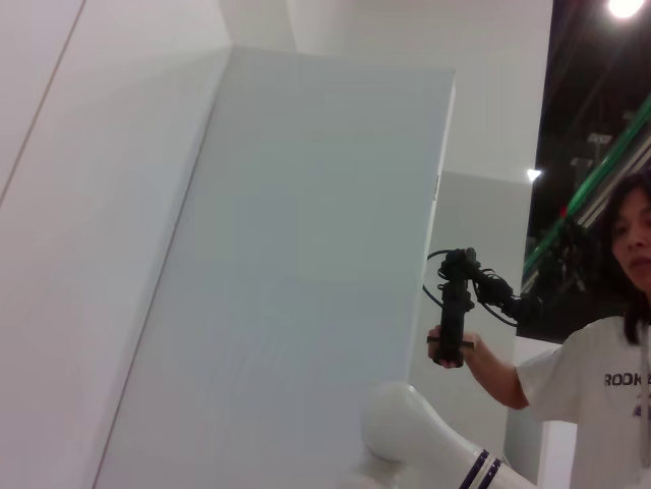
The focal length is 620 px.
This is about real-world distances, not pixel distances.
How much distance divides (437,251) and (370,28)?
3.213ft

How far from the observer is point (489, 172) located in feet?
6.910

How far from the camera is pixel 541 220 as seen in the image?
589.2 centimetres

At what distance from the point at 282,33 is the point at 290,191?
748mm

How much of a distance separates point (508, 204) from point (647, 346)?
1.043m

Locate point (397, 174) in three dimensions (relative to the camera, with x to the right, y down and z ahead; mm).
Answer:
(124, -116, 986)

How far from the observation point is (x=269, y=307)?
927mm

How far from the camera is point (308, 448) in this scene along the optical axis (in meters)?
0.860

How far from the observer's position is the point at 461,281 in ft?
3.972

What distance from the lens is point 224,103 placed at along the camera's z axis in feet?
3.431

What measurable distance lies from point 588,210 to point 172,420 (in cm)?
440.9

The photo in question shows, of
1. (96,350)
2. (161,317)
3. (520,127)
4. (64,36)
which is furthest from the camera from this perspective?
(520,127)

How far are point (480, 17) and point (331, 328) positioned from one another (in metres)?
1.836

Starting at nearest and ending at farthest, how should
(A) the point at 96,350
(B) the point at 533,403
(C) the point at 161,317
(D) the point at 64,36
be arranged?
(D) the point at 64,36
(A) the point at 96,350
(C) the point at 161,317
(B) the point at 533,403

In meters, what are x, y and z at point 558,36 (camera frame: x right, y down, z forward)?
(1.620, -1.429, 4.233)

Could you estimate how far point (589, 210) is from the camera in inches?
183.13

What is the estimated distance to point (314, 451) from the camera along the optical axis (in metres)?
0.858

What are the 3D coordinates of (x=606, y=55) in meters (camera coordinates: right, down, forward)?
(1.927, -1.288, 4.197)

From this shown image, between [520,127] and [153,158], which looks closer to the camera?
[153,158]

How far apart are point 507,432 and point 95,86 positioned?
5.847ft

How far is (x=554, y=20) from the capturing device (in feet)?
13.599

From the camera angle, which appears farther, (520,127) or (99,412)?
(520,127)

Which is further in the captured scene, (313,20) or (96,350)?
(313,20)
